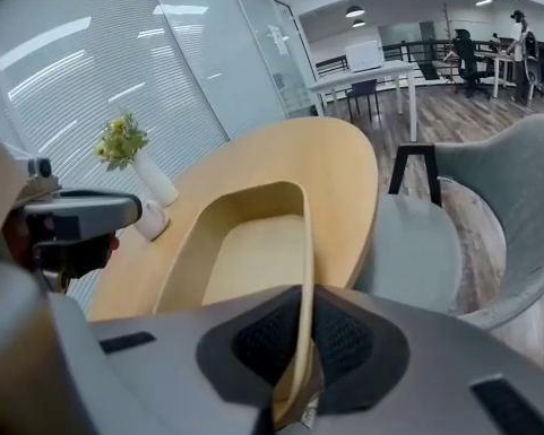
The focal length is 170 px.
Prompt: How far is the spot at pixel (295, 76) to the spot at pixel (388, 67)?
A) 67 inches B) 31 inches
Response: A

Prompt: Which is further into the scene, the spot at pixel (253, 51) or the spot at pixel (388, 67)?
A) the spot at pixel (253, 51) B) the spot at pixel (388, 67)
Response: A

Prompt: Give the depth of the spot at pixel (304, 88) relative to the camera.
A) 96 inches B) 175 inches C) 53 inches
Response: A

